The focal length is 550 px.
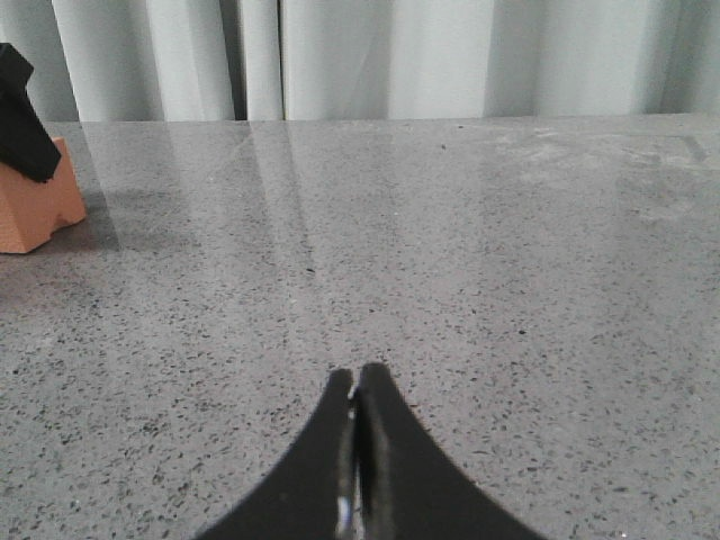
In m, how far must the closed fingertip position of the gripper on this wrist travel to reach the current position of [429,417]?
0.11

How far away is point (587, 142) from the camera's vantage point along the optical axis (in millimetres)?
526

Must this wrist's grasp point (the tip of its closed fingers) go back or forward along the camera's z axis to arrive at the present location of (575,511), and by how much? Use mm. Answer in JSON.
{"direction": "forward", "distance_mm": 63}

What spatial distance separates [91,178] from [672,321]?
0.46 metres

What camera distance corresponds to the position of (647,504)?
0.592 ft

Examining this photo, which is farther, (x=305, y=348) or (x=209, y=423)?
(x=305, y=348)

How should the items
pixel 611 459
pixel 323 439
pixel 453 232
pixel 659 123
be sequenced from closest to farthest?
pixel 323 439, pixel 611 459, pixel 453 232, pixel 659 123

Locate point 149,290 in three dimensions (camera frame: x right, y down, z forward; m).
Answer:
(-0.117, 0.019, 0.314)

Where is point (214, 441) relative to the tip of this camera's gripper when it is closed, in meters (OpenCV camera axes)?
(-0.057, 0.038, 0.096)

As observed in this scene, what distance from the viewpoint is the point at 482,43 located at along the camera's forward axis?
1.932 feet

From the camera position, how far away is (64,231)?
1.282ft

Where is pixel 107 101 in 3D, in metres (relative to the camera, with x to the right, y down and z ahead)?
(-0.301, -0.188, 0.676)

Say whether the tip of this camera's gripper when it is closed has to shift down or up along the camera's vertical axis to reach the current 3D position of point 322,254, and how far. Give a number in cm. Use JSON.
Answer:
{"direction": "up", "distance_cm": 3.3}

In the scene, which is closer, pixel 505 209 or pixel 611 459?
pixel 611 459

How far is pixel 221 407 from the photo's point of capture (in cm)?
22.8

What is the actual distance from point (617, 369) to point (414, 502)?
0.20 m

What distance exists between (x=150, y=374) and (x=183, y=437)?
0.151 feet

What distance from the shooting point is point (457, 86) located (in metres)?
0.62

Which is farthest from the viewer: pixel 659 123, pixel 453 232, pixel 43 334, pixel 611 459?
pixel 659 123

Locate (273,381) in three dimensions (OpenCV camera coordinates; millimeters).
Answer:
(-36, 54, 240)

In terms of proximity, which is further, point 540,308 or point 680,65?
point 680,65

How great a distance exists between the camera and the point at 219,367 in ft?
0.82

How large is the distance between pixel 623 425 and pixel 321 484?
0.18m

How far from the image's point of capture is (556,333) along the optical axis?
263 millimetres

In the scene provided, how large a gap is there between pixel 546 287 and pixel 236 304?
16.7 cm

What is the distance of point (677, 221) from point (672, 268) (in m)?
0.07

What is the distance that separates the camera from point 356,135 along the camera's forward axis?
1.907 feet
